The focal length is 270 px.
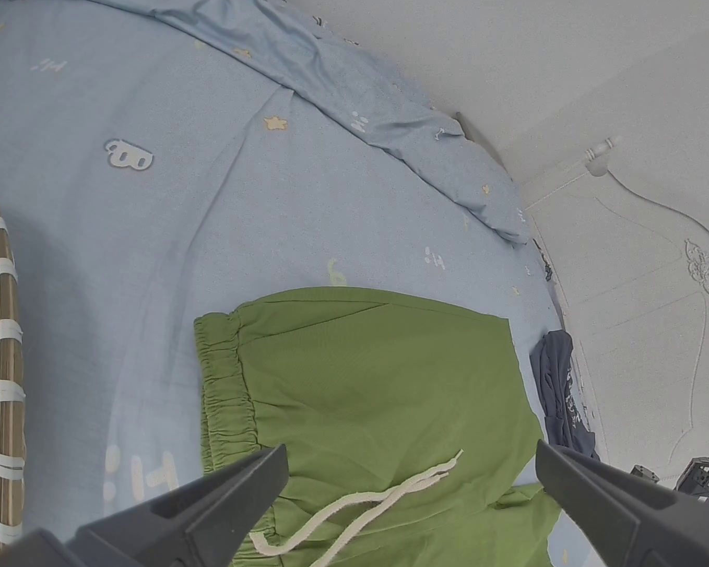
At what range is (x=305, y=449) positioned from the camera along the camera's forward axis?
0.159 m

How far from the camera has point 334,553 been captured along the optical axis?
128 mm

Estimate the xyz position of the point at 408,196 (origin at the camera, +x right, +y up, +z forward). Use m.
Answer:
(0.089, 0.154, 0.463)

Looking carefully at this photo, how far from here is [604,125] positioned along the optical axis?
86.5 cm

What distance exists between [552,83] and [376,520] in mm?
1894

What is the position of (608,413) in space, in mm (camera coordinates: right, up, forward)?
(798, -408, 560)

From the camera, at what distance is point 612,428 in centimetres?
53.2

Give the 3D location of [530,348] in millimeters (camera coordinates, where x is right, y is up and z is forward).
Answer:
(396, -143, 519)

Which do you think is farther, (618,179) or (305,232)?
(618,179)

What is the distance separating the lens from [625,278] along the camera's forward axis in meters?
0.643

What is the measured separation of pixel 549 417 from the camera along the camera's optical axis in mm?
431

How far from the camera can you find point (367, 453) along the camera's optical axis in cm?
18.0

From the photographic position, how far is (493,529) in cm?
19.7

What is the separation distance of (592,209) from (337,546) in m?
1.280

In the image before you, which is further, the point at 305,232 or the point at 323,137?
the point at 323,137

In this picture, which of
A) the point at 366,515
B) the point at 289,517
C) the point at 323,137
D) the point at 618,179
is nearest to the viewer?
the point at 289,517

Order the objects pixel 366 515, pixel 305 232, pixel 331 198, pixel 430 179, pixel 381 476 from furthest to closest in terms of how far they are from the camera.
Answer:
pixel 430 179, pixel 331 198, pixel 305 232, pixel 381 476, pixel 366 515

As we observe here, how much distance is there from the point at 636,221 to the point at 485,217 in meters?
0.671

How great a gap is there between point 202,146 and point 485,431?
1.548ft

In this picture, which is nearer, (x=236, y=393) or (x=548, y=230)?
(x=236, y=393)

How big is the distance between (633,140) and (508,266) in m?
0.967

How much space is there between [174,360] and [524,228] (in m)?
0.889

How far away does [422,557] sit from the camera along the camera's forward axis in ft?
0.510
